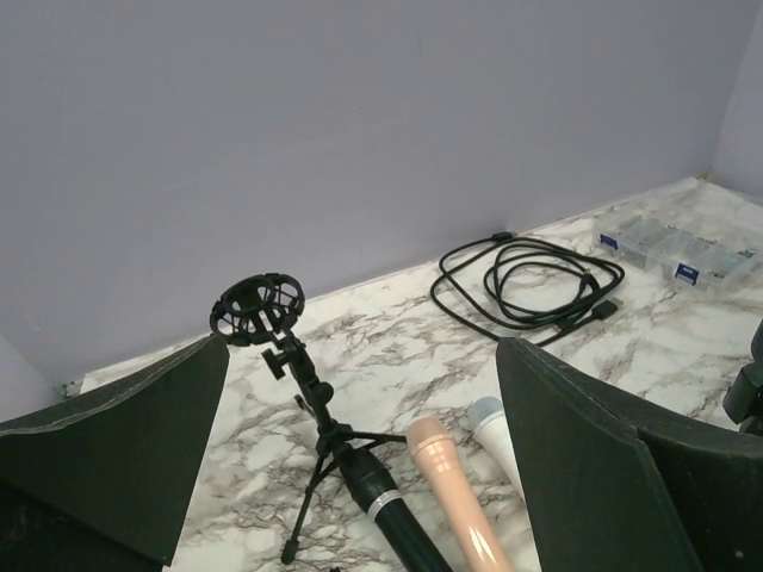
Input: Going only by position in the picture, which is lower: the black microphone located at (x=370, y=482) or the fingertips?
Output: The black microphone located at (x=370, y=482)
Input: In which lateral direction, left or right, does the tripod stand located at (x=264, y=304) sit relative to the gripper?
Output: left
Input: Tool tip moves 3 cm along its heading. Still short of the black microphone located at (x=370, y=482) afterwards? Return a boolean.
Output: True
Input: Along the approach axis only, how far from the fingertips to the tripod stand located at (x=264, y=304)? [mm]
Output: 195
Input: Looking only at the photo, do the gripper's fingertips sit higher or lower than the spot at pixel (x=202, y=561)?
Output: Higher
